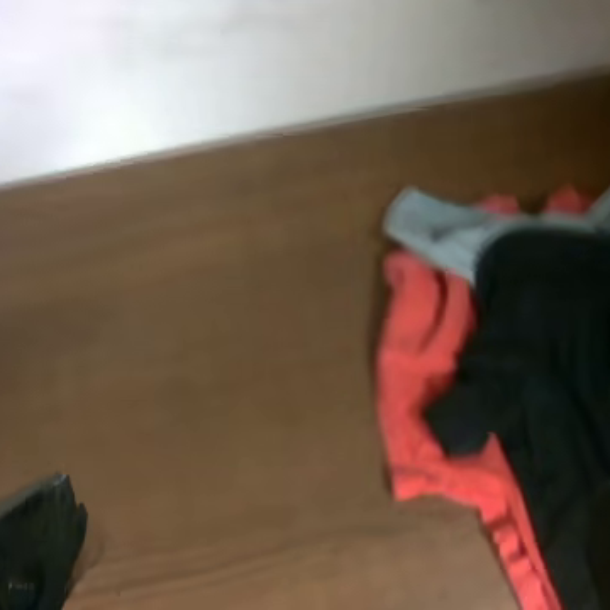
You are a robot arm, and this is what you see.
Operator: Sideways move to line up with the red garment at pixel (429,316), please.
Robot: Right: 8.0 cm.
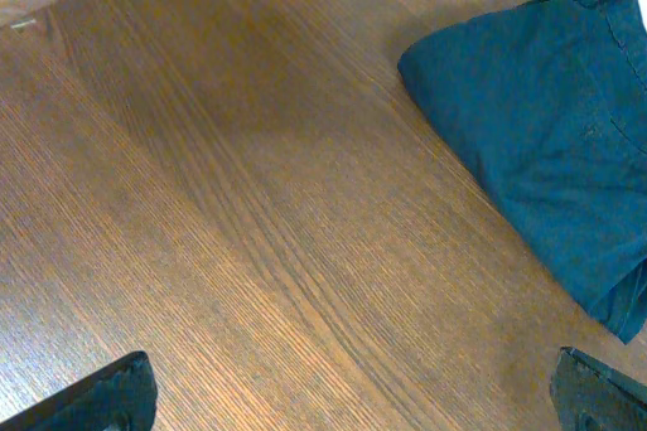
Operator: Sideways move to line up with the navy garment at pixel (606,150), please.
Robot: Right: 19.6 cm.
